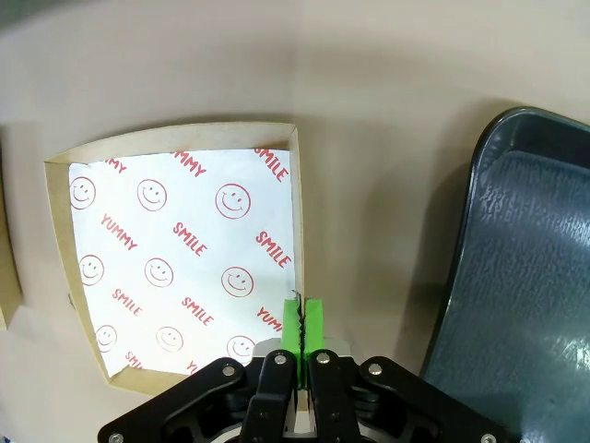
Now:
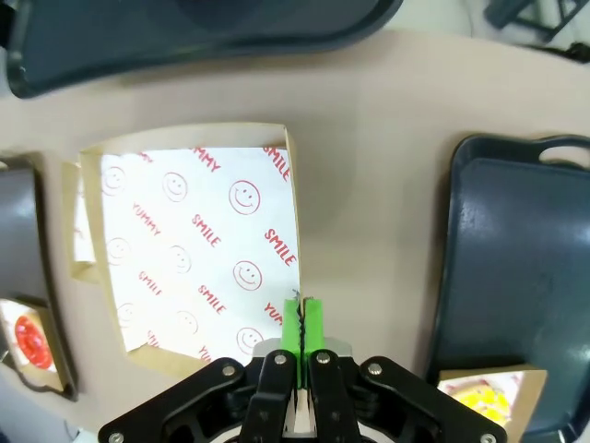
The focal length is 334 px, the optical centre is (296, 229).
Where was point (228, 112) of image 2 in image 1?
[79, 57]
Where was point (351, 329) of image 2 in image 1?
hidden
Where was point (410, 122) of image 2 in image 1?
[396, 68]
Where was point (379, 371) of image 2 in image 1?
on the gripper
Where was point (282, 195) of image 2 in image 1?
moved
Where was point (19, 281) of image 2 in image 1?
out of view
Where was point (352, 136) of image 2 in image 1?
[277, 89]
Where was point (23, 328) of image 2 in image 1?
out of view
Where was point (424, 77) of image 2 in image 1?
out of view
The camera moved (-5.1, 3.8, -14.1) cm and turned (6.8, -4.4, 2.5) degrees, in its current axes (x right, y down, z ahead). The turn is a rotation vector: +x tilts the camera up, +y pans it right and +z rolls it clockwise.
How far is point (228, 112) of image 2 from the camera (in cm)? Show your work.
In image 1: (79, 57)
Lens distortion: too large to triangulate
Estimated depth ≈ 30.5 cm
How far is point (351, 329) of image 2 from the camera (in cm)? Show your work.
In image 1: hidden, so can't triangulate
Estimated depth ≈ 32.7 cm
